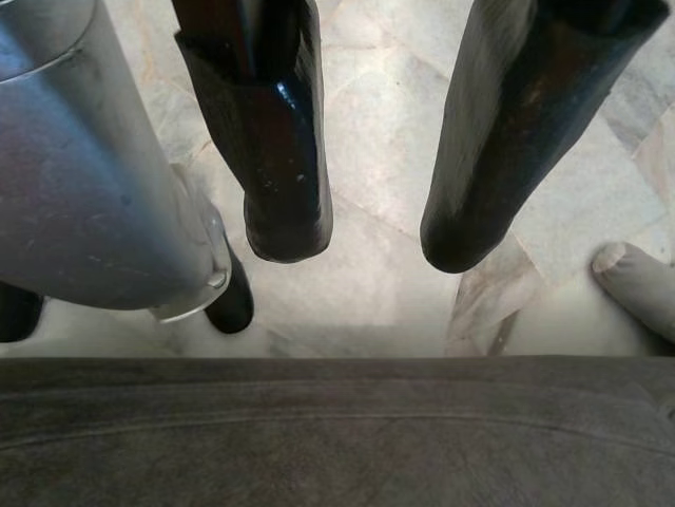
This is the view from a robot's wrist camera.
(1) Looking at this photo, what's the depth of the point at (273, 355)?
Solution: 61.1 cm
(2) Estimate the distance from the camera to the point at (619, 176).
Solution: 75.2 cm
(3) What depth would a depth sensor at the camera report for the point at (571, 231)?
Solution: 71.9 cm
(4) How far is the point at (278, 288) from me, looking through this camera?
Solution: 62.1 cm
(5) So how far is the point at (278, 288) from the point at (409, 29)?
Solution: 48.9 cm
(6) How far from the point at (634, 87) is the point at (273, 355)?
Solution: 82.7 cm
(7) How much distance separates the camera from the point at (521, 473)?
Solution: 23.6 cm
(8) i need the depth for the point at (634, 87)
Solution: 78.3 cm
